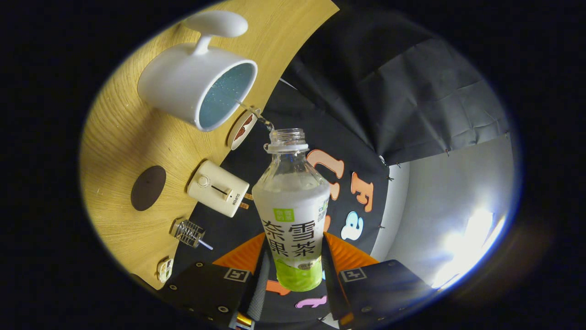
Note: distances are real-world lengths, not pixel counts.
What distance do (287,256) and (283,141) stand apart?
0.333 feet

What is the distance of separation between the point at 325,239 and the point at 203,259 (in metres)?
0.63

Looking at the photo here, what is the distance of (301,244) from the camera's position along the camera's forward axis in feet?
0.32

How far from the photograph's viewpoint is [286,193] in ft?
0.28

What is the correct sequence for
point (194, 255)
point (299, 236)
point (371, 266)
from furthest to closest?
point (194, 255), point (299, 236), point (371, 266)

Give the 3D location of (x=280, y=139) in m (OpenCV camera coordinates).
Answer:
(-0.010, -0.023, 0.093)

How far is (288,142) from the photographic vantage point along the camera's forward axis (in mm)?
93

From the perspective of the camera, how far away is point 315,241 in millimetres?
102

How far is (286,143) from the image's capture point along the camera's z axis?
0.09 m

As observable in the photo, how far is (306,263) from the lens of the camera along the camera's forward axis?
10.4cm

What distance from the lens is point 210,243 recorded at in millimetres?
467

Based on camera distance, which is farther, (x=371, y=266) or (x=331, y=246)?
(x=331, y=246)

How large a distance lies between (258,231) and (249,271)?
22.57 inches

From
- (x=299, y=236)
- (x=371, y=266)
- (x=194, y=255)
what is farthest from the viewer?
(x=194, y=255)

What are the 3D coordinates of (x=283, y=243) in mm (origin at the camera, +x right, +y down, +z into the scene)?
(-9, 60, 98)

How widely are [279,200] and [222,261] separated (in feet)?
0.23

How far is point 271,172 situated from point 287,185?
0.054 feet

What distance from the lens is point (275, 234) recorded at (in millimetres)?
97

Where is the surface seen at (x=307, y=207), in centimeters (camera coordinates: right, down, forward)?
(0.7, 2.5, 8.6)

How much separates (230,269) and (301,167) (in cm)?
8.8

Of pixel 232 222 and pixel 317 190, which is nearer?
pixel 317 190

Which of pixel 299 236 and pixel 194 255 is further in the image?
pixel 194 255

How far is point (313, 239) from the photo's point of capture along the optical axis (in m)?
0.10
